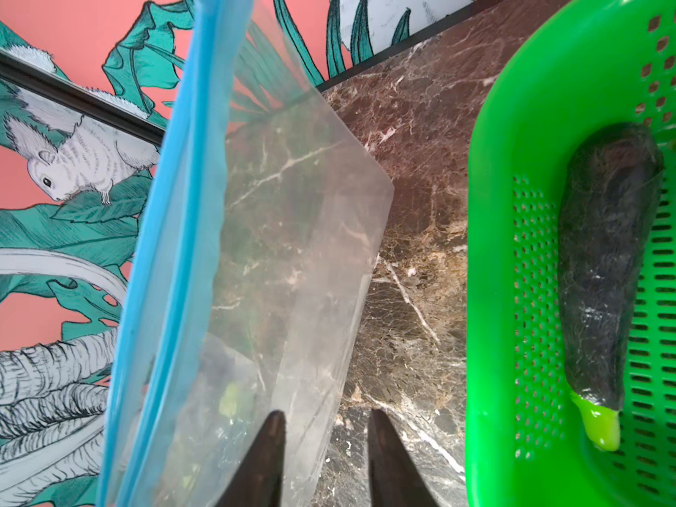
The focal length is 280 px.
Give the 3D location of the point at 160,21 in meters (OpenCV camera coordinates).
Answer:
(-0.229, -0.278, 0.359)

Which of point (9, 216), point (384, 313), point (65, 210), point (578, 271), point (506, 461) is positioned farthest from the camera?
point (65, 210)

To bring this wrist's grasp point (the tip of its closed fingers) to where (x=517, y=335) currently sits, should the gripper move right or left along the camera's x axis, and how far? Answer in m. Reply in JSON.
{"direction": "right", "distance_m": 0.090}

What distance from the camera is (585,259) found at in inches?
6.54

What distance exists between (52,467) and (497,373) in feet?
2.58

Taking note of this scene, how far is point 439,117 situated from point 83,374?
0.74 m

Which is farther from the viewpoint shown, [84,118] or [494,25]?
[84,118]

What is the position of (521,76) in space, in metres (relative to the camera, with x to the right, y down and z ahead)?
(0.090, -0.081, 0.147)

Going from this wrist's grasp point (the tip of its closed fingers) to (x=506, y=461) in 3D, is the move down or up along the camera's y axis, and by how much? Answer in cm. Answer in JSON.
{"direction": "down", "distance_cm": 3.3}

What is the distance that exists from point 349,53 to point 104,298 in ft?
2.04

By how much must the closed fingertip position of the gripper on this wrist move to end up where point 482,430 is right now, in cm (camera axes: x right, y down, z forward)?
(6.9, 2.2, 3.6)

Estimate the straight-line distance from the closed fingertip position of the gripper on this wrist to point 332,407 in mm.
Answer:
217

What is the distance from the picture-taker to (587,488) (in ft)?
0.53

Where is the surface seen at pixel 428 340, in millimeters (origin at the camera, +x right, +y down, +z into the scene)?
(77, 71, 248)

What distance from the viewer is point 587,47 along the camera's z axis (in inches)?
5.53

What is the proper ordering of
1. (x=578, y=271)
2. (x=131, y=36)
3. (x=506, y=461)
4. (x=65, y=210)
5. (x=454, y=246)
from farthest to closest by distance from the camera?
(x=65, y=210) → (x=131, y=36) → (x=454, y=246) → (x=578, y=271) → (x=506, y=461)

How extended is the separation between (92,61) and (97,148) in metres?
0.17

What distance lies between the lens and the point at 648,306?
0.17m

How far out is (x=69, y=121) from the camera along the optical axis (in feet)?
1.70

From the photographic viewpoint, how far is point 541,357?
0.16m

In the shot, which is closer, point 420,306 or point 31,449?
point 420,306

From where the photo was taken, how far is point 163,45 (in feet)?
1.30

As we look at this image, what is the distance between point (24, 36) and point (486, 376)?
2.289 ft

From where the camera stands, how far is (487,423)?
0.425 feet

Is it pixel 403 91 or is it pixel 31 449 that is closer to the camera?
pixel 403 91

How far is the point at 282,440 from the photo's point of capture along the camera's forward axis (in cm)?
8.6

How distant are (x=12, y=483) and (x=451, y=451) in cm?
74.1
